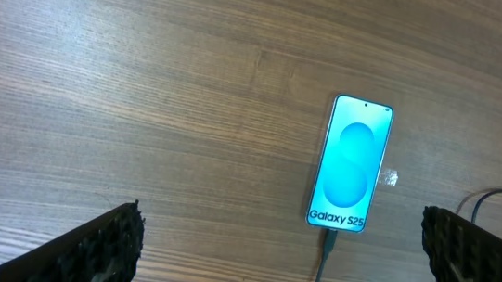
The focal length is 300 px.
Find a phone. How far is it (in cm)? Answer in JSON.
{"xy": [360, 121], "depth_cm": 32.8}
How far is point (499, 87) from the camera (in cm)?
37.3
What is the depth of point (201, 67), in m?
0.299
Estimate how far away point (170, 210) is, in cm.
30.2
